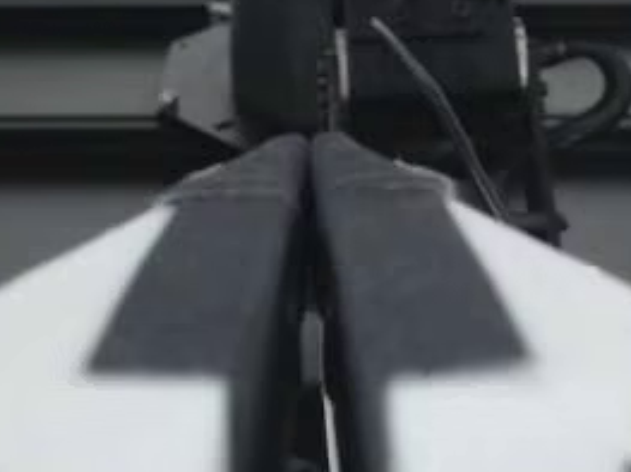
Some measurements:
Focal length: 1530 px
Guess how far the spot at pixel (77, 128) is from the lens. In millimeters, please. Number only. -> 792
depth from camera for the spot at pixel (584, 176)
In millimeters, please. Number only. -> 773
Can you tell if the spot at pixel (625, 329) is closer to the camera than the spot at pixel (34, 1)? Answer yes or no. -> Yes.
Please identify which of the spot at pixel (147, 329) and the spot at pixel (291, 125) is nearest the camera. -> spot at pixel (147, 329)
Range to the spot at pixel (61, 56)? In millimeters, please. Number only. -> 900
